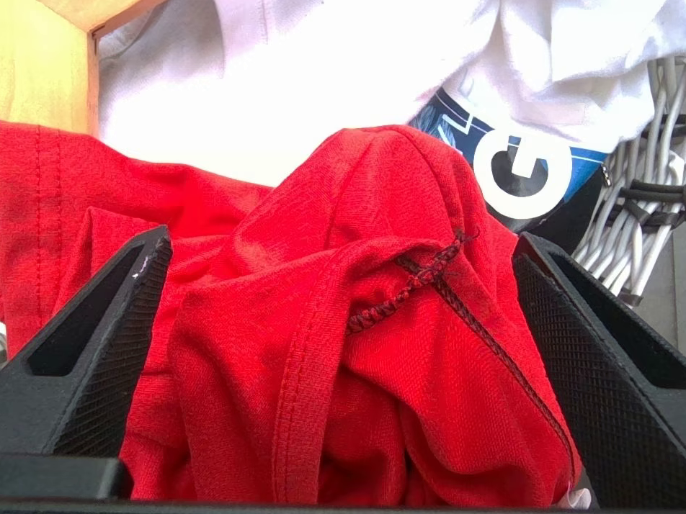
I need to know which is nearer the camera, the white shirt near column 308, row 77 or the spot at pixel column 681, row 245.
white shirt near column 308, row 77
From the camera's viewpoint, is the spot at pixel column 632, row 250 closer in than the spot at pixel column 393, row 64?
no
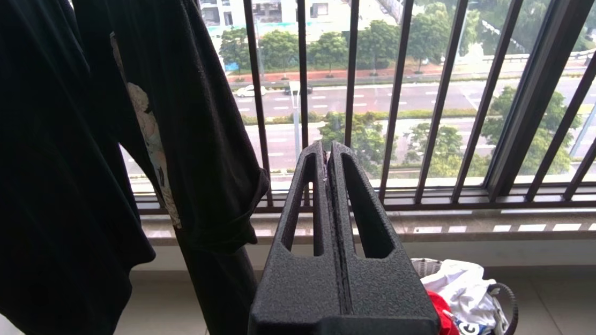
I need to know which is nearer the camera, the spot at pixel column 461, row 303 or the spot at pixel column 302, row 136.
spot at pixel column 461, row 303
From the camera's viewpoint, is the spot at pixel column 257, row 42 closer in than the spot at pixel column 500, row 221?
yes
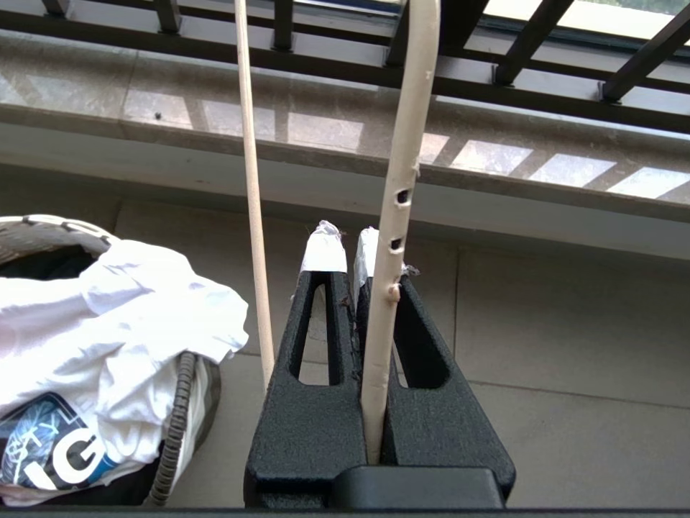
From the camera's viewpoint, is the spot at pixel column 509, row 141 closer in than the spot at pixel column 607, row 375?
yes
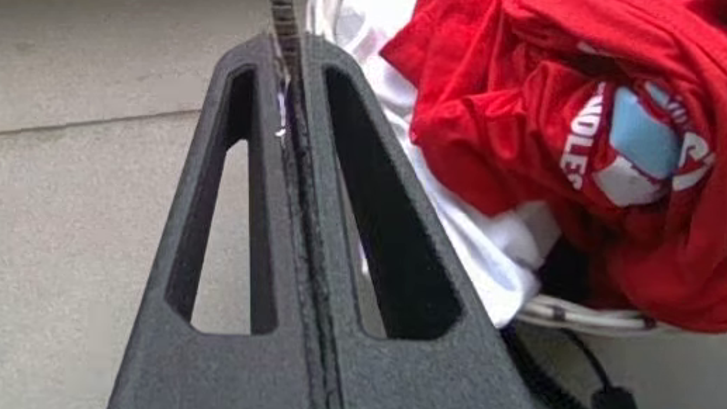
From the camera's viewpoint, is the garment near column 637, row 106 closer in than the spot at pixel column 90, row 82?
yes
